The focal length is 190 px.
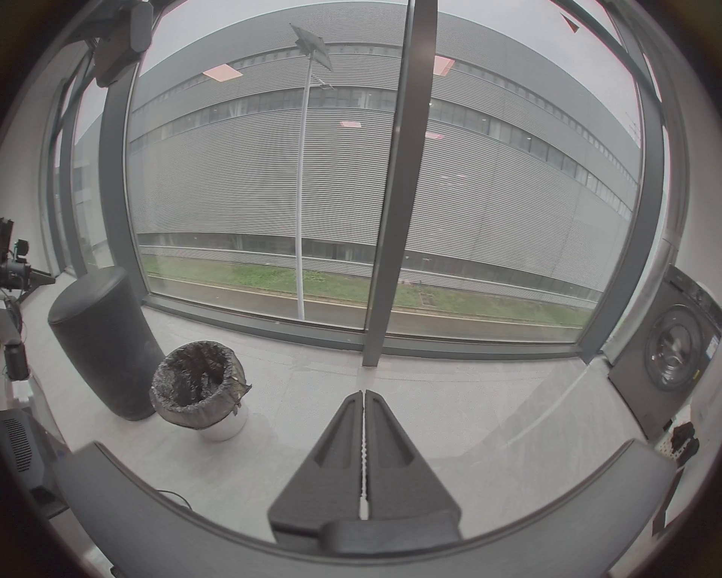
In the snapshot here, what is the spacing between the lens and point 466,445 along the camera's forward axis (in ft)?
1.58

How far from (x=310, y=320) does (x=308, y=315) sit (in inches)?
1.13

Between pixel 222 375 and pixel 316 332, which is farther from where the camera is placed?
pixel 316 332

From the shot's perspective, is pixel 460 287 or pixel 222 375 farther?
pixel 460 287

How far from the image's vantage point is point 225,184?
0.62 meters

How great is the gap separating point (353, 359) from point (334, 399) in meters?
0.20

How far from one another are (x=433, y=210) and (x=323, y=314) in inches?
24.19

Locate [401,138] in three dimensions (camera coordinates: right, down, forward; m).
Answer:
(0.099, -0.366, 0.394)

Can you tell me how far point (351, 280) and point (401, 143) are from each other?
510 mm

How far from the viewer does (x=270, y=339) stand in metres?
0.83

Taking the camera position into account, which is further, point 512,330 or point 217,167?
point 512,330

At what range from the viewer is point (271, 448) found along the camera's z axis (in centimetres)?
44.3

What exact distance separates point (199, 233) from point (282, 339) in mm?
623

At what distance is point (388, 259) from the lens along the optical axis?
0.56 m

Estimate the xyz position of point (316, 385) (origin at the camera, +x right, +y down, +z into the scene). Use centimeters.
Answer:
(-15.7, 34.6, 66.3)

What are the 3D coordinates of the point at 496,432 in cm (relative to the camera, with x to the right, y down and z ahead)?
(48.6, 50.8, 50.9)

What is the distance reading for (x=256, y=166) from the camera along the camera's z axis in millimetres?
589

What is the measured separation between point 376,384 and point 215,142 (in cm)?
113.1

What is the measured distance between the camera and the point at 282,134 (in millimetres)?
535

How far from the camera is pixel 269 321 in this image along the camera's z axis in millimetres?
861

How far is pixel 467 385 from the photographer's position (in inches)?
27.73
